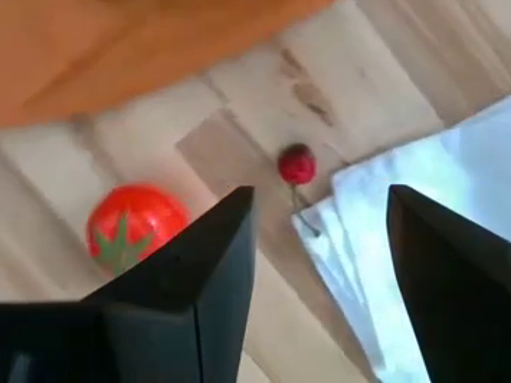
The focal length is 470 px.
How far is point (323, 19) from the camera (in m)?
0.256
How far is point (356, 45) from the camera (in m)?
0.258
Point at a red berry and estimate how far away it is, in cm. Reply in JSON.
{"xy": [295, 160], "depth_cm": 26.5}
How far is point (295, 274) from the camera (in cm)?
28.7
